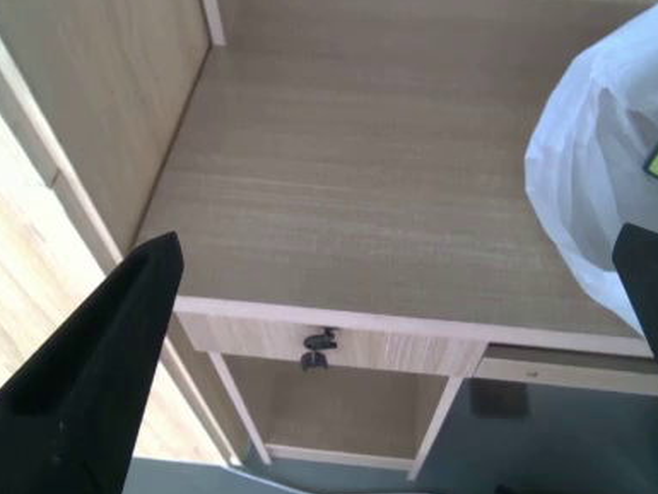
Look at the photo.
What distance separates pixel [505, 305] from the camera?

It's about 44.3 centimetres away.

I'd like to know which is nearer the camera: pixel [595, 407] or the bag at [600, 142].

The closer one is the bag at [600, 142].

Which object, pixel [376, 117] or pixel [528, 190], has more distance to the camera?

My answer is pixel [376, 117].

Measure how far the bag at [600, 142] and pixel [528, 190] are from each other.

12.5 centimetres

